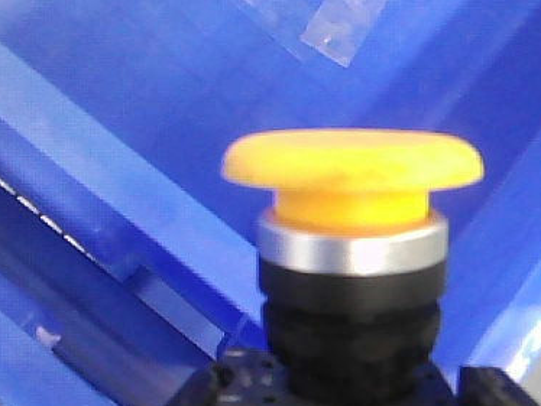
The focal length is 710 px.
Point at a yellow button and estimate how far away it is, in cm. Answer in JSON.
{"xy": [340, 179], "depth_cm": 9.9}
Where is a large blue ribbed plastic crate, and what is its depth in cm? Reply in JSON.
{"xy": [135, 45], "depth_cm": 36.8}
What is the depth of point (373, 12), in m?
0.406
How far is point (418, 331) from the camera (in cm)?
10.8
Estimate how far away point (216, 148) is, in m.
0.364
